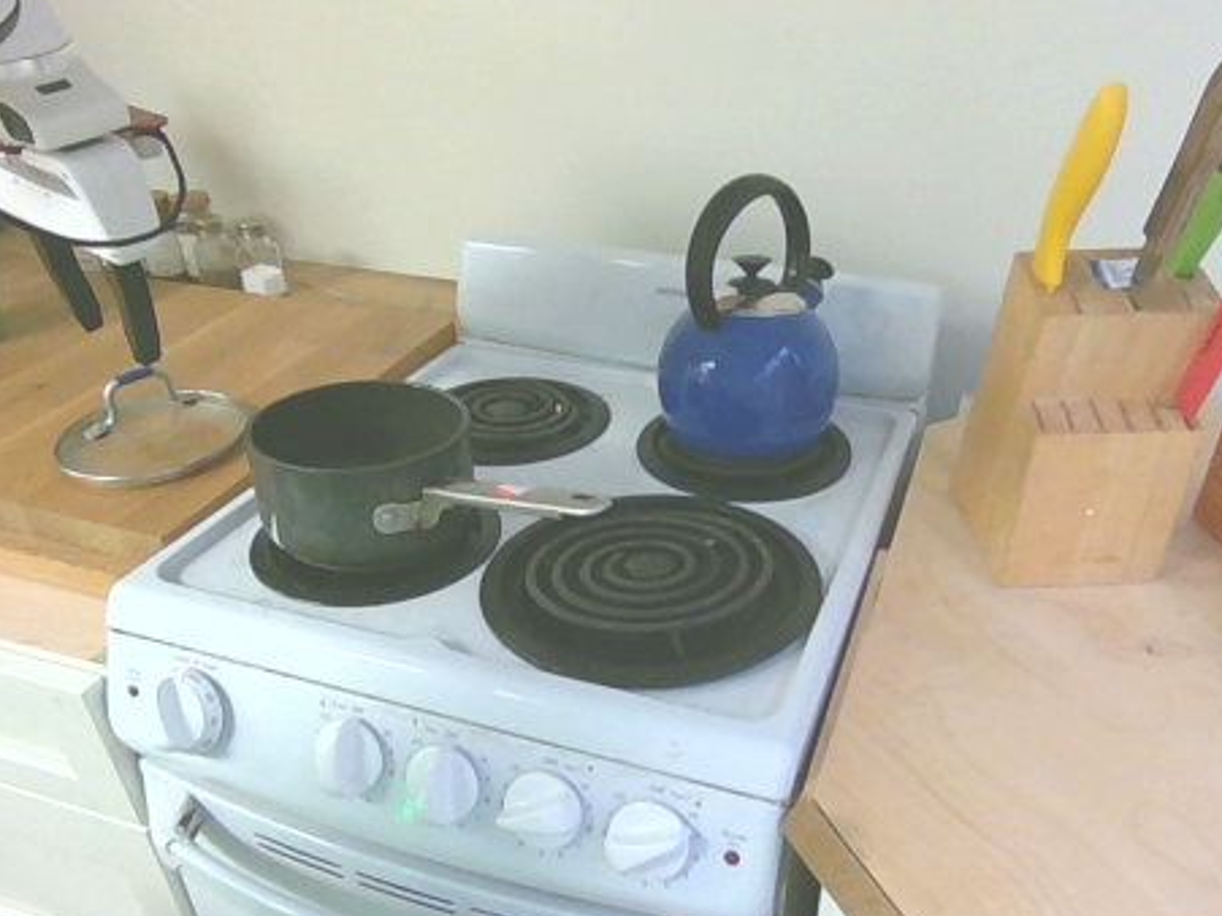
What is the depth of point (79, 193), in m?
0.685
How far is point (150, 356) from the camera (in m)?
0.812
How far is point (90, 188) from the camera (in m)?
0.686
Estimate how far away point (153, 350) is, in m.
0.811
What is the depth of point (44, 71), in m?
0.686
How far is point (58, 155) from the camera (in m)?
0.676
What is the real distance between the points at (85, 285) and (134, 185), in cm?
17.3
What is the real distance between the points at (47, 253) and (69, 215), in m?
0.104
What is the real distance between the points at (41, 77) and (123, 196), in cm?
8.6
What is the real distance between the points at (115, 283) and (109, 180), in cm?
8.7
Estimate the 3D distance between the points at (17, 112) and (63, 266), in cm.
17.6
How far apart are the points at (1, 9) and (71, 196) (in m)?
0.119
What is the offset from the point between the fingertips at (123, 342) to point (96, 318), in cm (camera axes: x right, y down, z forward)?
-3.0, -2.3, 1.6
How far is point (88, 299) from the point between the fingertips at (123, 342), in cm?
4.8
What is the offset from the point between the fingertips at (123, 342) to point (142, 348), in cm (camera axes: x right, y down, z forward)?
3.3, 1.2, -3.7
